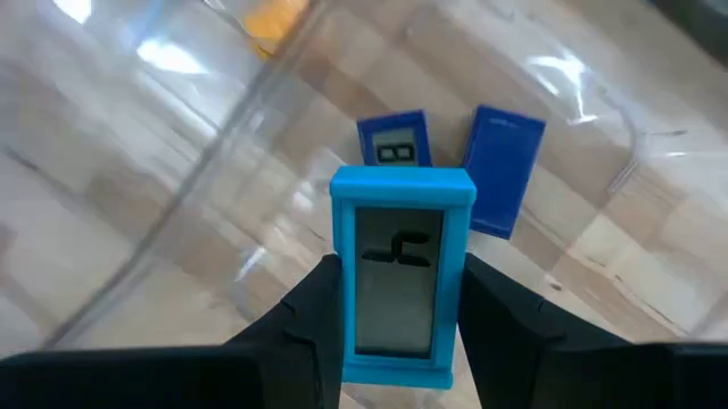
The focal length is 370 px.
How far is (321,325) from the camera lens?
0.216 feet

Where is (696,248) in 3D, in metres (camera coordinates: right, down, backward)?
(0.180, 0.025, -0.202)

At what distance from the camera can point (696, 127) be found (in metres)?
0.193

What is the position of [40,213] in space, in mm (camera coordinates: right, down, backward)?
(-200, 5, -219)

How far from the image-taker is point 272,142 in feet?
0.679

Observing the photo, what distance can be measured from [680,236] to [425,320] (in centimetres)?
18.5

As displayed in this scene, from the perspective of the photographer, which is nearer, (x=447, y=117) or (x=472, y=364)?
(x=472, y=364)

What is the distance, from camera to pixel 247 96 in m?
0.204

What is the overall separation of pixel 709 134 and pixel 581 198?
0.072m

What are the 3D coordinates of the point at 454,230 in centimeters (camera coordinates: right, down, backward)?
(2.1, 0.7, -9.3)

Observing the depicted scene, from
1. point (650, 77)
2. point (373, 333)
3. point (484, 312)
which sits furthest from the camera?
point (650, 77)

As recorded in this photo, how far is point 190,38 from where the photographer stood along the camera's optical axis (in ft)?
0.662

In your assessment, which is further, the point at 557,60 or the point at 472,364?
the point at 557,60

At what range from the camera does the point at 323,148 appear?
206mm

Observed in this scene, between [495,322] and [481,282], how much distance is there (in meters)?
0.011

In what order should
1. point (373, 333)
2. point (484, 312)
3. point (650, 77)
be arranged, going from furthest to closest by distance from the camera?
point (650, 77), point (373, 333), point (484, 312)

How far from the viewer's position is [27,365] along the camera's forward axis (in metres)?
0.034

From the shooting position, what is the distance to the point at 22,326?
0.230 meters

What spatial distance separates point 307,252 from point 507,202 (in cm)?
11.3

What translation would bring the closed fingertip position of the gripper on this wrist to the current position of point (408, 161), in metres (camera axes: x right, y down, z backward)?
(0.009, -0.040, -0.079)

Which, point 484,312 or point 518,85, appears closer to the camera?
point 484,312

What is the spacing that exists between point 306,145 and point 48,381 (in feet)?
0.585

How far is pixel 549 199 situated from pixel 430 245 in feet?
0.443

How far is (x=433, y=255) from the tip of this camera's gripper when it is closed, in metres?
0.013

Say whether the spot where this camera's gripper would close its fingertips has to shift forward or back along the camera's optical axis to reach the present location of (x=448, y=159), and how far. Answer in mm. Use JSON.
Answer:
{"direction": "forward", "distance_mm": 93}

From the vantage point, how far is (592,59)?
192mm

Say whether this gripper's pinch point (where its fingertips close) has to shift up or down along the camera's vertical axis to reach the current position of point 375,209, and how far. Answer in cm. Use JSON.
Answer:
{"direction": "up", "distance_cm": 1.7}
